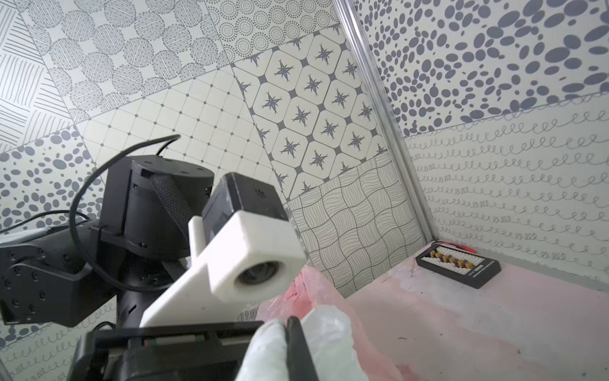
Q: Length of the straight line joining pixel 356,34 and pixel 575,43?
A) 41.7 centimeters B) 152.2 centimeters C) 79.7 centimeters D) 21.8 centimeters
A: A
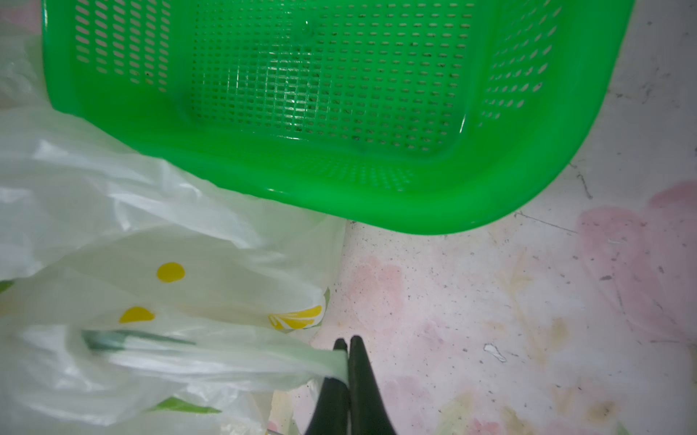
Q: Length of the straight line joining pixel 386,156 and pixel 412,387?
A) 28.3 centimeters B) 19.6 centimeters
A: B
